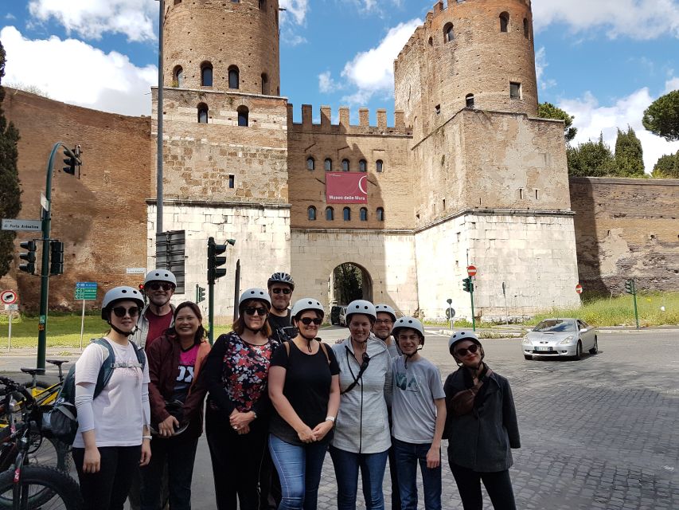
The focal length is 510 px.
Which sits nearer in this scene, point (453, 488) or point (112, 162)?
point (453, 488)

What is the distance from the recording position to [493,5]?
1083 inches

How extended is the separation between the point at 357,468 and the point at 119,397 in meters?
1.63

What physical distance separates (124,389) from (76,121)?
28520 millimetres

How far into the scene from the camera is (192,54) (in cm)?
2542

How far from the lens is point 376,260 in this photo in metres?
30.5

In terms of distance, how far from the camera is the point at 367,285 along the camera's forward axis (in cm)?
3130

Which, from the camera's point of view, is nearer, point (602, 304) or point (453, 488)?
point (453, 488)

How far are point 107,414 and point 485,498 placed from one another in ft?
11.0

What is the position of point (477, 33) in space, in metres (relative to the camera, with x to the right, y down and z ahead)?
(7.43, -11.92, 27.56)

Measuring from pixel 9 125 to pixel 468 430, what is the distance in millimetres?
24899

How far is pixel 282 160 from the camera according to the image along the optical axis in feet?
85.5

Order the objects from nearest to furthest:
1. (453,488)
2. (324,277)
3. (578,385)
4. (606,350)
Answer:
(453,488) < (578,385) < (606,350) < (324,277)

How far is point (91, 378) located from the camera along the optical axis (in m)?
2.98

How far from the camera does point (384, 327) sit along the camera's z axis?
170 inches

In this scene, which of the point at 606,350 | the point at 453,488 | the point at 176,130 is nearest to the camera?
the point at 453,488

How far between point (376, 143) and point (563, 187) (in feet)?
36.2

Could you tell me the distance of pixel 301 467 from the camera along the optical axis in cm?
327

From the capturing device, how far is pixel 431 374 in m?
3.58

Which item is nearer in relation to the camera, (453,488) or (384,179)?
(453,488)

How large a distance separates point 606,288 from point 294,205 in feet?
64.9

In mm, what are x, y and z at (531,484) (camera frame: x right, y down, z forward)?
(1809, 2158, 4816)

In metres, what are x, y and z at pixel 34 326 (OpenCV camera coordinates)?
(-13.78, 3.22, 23.09)
